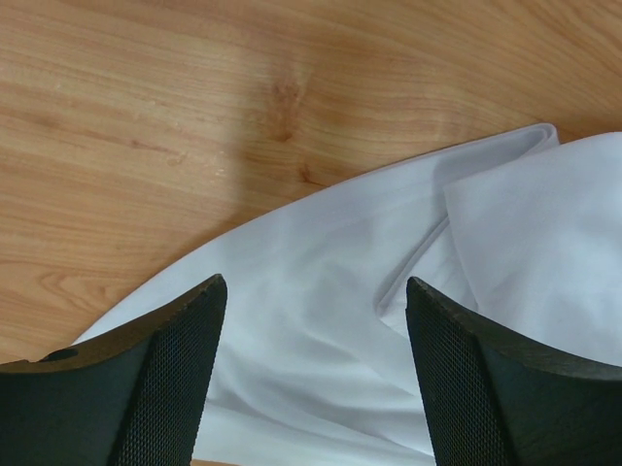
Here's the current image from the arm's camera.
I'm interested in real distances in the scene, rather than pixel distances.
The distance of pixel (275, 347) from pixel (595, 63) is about 204 millimeters.
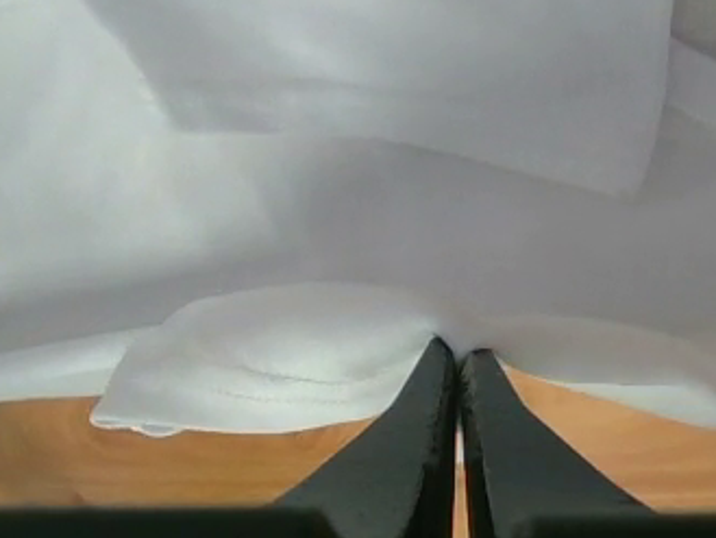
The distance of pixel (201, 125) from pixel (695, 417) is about 179 millimeters.
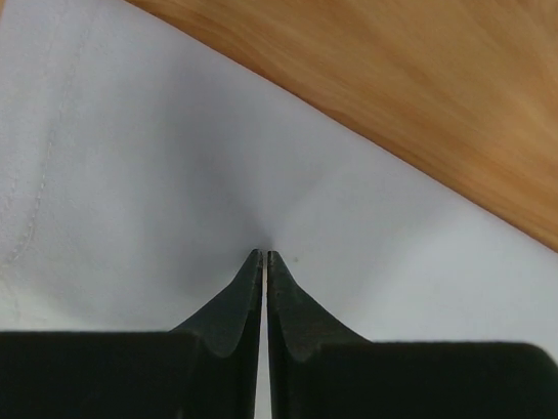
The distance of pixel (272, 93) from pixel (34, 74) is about 70 millimeters.
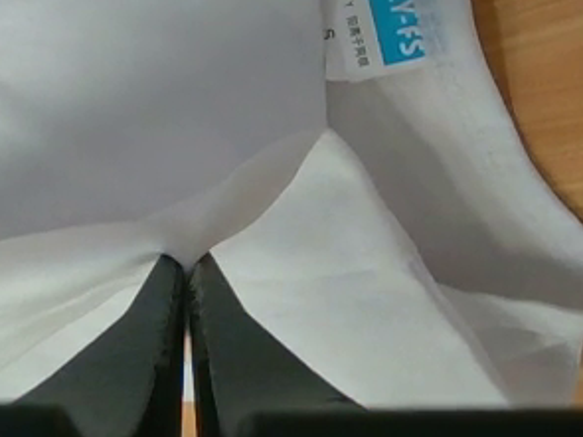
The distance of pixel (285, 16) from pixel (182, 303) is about 92 millimeters.
